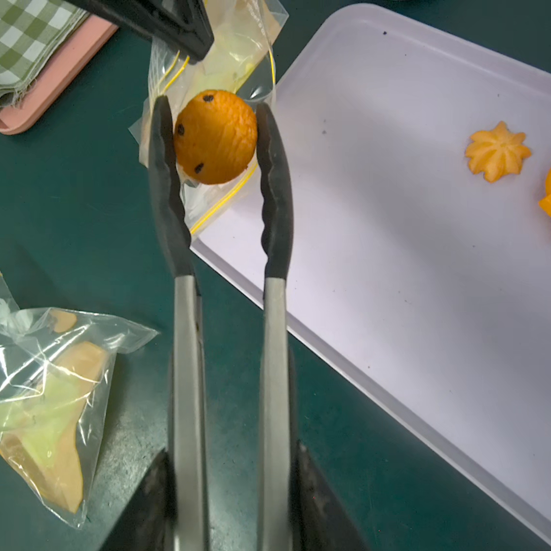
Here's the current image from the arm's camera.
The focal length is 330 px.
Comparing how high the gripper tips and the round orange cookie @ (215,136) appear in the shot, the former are lower.
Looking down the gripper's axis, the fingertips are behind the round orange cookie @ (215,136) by 6.7 centimetres.
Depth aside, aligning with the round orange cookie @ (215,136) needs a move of 0.6 centimetres left and 8.0 centimetres up.
